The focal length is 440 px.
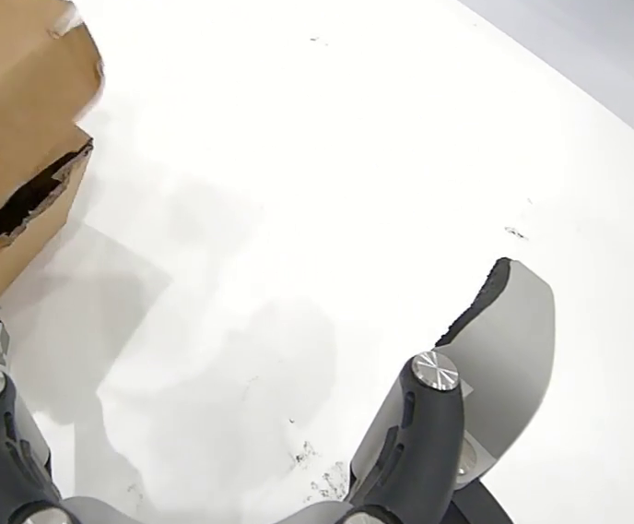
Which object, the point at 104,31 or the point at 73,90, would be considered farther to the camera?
the point at 104,31

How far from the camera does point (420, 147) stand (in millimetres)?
280

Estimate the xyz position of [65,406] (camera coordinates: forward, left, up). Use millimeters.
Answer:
(169, 105, -62)

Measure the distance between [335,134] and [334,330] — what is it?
12.3 cm

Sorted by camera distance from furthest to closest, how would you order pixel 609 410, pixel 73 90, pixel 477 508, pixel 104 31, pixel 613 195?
pixel 613 195
pixel 104 31
pixel 609 410
pixel 73 90
pixel 477 508

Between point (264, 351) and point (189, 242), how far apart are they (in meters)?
0.07

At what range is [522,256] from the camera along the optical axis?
0.853 feet

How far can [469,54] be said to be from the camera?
1.093 ft

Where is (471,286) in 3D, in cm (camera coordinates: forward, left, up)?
(24.3, -7.5, -1.4)

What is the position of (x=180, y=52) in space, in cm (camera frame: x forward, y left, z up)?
(27.4, 9.2, 13.6)

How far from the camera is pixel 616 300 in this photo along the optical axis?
0.26 m

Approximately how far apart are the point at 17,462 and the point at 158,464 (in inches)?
4.58

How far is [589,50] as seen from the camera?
1660 millimetres

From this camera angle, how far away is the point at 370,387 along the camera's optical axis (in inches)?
8.11

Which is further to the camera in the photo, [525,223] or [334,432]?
[525,223]

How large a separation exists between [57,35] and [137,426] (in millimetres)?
147

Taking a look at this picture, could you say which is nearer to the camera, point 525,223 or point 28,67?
point 28,67

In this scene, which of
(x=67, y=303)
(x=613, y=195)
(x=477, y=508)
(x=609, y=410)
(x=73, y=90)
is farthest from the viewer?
(x=613, y=195)

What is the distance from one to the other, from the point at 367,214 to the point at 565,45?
177.7 cm

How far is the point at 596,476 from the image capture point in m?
0.21

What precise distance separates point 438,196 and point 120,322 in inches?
7.30

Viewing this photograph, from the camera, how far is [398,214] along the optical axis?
25.3 centimetres

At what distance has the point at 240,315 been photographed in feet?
0.67
